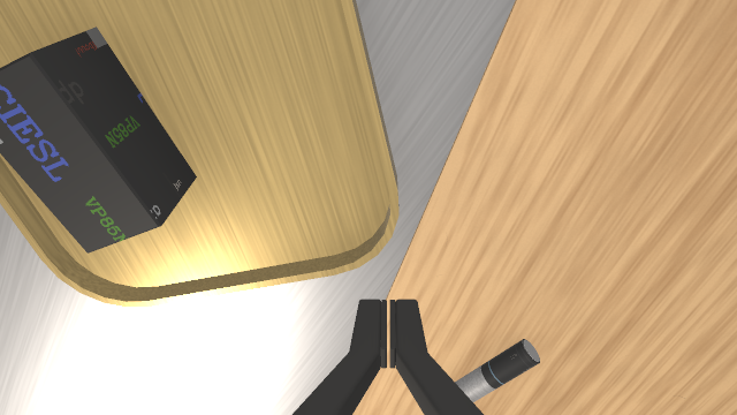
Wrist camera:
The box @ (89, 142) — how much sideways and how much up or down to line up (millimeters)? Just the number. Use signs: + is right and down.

-102, -55

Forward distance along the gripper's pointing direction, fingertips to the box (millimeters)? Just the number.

19

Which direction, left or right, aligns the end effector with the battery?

right

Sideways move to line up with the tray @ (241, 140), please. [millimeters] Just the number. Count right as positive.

-63

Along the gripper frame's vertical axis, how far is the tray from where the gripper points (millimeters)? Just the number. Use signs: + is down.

-39

